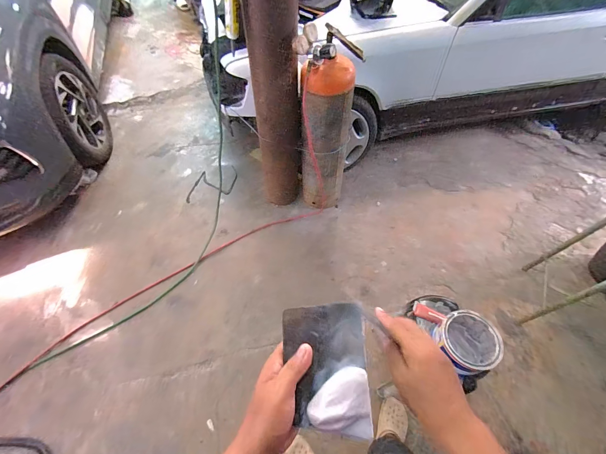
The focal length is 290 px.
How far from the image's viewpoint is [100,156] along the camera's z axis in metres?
2.102

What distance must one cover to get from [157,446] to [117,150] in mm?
2051

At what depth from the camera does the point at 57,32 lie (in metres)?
1.977

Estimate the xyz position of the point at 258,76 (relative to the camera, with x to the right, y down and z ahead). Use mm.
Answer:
(-198, -668, 1274)

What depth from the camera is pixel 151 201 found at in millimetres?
1993

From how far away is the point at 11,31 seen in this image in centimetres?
151.5

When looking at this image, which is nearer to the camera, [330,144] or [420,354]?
[420,354]

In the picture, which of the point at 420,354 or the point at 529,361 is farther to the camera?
the point at 529,361

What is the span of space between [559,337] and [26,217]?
2.929 metres

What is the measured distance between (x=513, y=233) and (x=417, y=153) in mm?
801

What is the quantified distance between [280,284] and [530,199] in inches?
70.95

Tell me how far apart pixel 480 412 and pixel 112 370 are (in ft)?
5.623

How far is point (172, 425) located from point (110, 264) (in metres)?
0.971

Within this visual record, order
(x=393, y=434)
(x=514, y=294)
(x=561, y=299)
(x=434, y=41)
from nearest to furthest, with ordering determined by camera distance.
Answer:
(x=393, y=434), (x=561, y=299), (x=514, y=294), (x=434, y=41)

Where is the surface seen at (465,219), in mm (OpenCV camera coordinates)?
(998, -48, 1763)

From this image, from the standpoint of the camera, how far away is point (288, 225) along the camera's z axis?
1.784 meters

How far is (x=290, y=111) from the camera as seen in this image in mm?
1465

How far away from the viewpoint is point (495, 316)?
4.784 feet

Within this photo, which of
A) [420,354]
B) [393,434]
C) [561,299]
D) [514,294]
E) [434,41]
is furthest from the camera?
[434,41]

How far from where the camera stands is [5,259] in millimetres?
1690

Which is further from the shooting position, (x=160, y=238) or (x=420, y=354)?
(x=160, y=238)

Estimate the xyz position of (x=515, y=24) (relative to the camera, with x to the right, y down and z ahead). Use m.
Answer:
(1.188, -1.135, 1.609)

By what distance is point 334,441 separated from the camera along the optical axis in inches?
50.13
